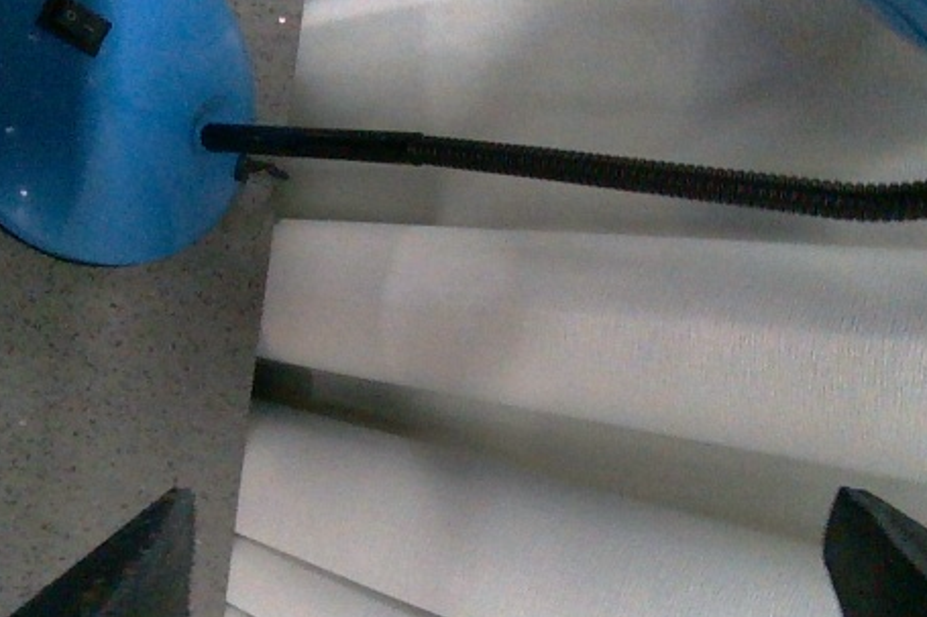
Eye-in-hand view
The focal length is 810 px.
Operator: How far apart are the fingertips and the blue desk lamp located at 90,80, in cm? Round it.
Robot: 27 centimeters
